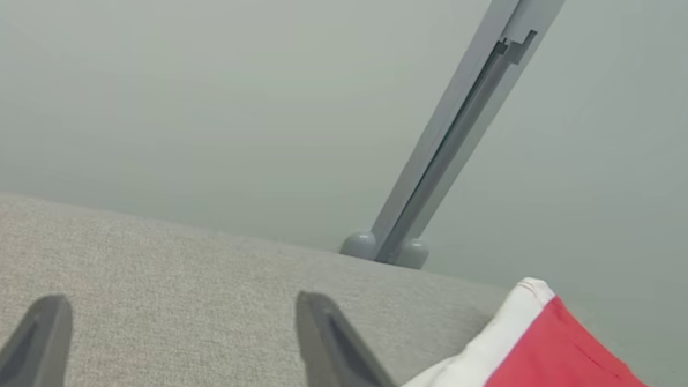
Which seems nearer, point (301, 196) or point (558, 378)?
point (558, 378)

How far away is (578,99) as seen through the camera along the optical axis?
0.697 metres

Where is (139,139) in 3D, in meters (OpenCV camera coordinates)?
(-0.204, -0.056, 0.560)

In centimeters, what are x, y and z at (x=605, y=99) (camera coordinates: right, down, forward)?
(27.1, -9.7, 70.4)

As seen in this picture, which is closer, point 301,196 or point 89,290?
point 89,290

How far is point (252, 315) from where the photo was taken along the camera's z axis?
290mm

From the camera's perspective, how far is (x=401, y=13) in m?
0.582

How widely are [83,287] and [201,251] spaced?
8.4cm

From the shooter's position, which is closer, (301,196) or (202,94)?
(202,94)

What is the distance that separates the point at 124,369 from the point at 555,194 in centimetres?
63.7

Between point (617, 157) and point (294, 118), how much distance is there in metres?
0.382

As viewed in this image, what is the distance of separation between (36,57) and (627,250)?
2.448 ft

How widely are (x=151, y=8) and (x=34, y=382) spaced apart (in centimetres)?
48.6

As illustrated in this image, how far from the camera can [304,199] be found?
66.3cm

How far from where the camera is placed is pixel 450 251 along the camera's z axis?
30.65 inches

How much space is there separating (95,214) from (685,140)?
681 mm

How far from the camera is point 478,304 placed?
1.327 ft

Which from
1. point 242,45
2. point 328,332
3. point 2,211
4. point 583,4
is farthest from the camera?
point 583,4

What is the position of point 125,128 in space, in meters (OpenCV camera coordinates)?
(-0.215, -0.066, 0.550)

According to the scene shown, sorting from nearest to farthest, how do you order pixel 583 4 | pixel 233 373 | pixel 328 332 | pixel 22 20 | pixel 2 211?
pixel 328 332 < pixel 233 373 < pixel 2 211 < pixel 22 20 < pixel 583 4

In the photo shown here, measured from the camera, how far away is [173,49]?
0.525 m

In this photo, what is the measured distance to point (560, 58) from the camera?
66.6 centimetres

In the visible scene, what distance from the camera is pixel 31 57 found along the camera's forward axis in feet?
1.585
